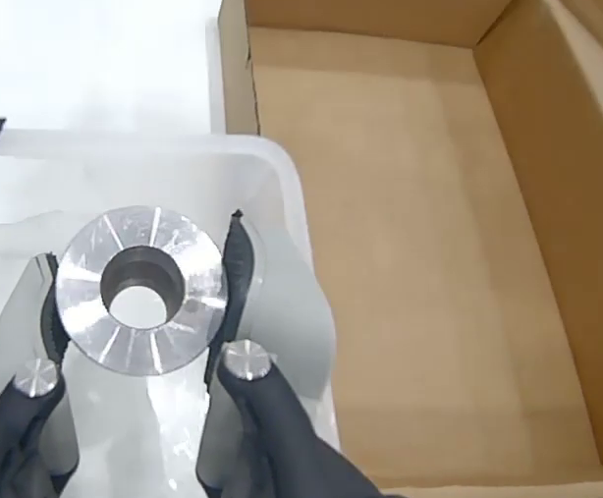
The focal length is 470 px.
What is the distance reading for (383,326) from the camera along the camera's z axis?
0.290 meters

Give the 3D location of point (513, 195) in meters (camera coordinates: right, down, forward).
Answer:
(0.139, -0.036, 0.367)

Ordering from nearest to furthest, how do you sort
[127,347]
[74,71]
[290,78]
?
[127,347], [74,71], [290,78]

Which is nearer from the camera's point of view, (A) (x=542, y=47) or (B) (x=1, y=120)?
(B) (x=1, y=120)

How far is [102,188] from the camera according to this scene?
18.7cm

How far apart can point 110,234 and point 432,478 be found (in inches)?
8.90

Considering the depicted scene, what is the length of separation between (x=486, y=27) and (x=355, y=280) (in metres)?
0.243

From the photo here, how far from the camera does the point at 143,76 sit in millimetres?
309

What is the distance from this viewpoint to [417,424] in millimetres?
273

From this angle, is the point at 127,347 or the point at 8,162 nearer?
the point at 127,347

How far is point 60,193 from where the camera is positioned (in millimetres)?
184

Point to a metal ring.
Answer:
(82,314)

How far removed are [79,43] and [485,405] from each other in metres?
0.342

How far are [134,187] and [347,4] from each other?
0.811 ft

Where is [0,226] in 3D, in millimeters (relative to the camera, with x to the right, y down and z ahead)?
(-144, -11, 199)

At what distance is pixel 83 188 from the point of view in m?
0.184

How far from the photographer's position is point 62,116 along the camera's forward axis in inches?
10.81

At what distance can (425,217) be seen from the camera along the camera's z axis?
333 mm
